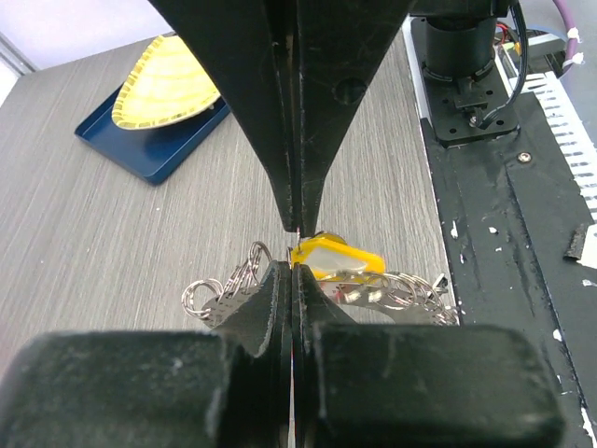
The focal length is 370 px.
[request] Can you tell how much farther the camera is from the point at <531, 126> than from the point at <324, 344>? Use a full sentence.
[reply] Compared with the point at <324, 344>, the point at <531, 126> is farther from the lens by 28.7 cm.
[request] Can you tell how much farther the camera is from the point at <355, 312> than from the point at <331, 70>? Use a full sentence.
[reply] Compared with the point at <331, 70>, the point at <355, 312> is farther from the lens by 20.0 cm.
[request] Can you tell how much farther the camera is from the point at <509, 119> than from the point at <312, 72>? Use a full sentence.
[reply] Compared with the point at <312, 72>, the point at <509, 119> is farther from the lens by 24.1 cm.
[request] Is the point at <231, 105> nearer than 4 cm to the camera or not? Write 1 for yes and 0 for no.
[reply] 0
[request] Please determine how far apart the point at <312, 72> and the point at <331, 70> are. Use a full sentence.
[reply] Taking depth into account, the point at <312, 72> and the point at <331, 70> are 0.5 cm apart.
